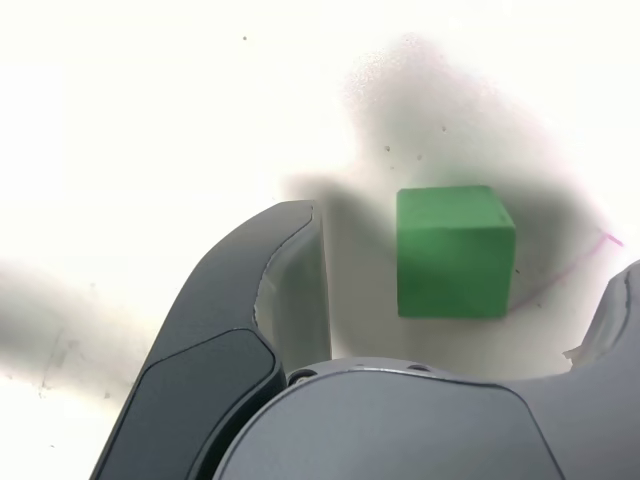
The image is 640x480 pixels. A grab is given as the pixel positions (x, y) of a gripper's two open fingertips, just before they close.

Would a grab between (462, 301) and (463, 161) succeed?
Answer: Yes

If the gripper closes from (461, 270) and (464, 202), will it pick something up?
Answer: No

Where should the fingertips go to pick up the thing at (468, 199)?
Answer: [[370, 239], [523, 236]]

